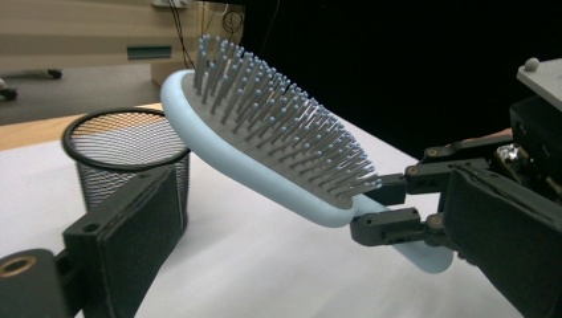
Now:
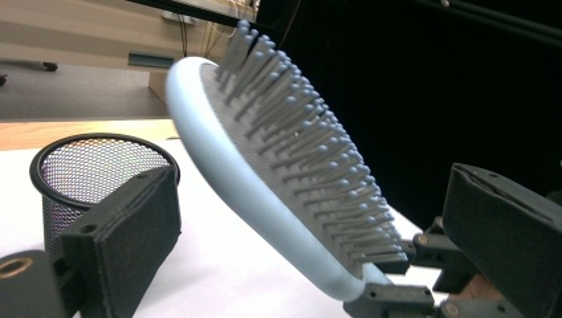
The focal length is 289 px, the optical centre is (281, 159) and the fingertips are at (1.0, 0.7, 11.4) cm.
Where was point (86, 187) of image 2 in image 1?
[115, 152]
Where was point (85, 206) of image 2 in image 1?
[119, 167]
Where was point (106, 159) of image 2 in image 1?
[126, 131]
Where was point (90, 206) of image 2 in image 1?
[123, 168]
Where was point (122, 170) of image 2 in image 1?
[142, 136]
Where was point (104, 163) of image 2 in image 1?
[124, 134]
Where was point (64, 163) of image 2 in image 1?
[89, 137]
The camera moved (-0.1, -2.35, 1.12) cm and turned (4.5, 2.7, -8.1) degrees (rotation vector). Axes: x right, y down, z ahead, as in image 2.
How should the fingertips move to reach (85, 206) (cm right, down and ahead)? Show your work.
In image 1: (119, 167)
Lens distortion: small
Corrected for the turn = (119, 167) rotated by (-4.5, -2.7, 8.1) degrees = (99, 166)
Shift in y = 166 − 206 = -40 px
Pixels from centre = 166 − 159 = 7 px
Depth = (focal length × move down − pixels from centre × move ahead) / shift = (289 × (-2.35) − 7 × 1.12) / (-40) = (-679.15 − 7.84) / (-40) = -686.99 / (-40) = 17.2 cm
Right of the camera = (x − centre x) × depth / focal length = (85 − 281) × 17.2 / 289 = -11.7 cm
Down from the camera = (y − centre y) × depth / focal length = (206 − 159) × 17.2 / 289 = 2.8 cm
Offset = (right, down, depth) − fingertips = (-11.7, 2.8, 17.2) − (1.0, 0.7, 11.4) = (-12.7, 2.1, 5.8) cm
Would the fingertips close on that exact spot? no
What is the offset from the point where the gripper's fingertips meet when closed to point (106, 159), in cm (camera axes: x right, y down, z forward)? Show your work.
In image 1: (126, 131)
Lens distortion: small
Corrected for the turn = (126, 131) rotated by (-4.5, -2.7, 8.1) degrees = (113, 130)
Shift in y = 130 − 159 = -29 px
Pixels from centre = 130 − 159 = -29 px
Depth = (focal length × move down − pixels from centre × move ahead) / shift = (289 × (-2.35) − (-29) × 1.12) / (-29) = (-679.15 − (-32.48)) / (-29) = -646.67 / (-29) = 22.3 cm
Right of the camera = (x − centre x) × depth / focal length = (106 − 281) × 22.3 / 289 = -13.5 cm
Down from the camera = (y − centre y) × depth / focal length = (159 − 159) × 22.3 / 289 = 0.0 cm
Offset = (right, down, depth) − fingertips = (-13.5, 0.0, 22.3) − (1.0, 0.7, 11.4) = (-14.5, -0.7, 10.9) cm
Would the fingertips close on that exact spot? no
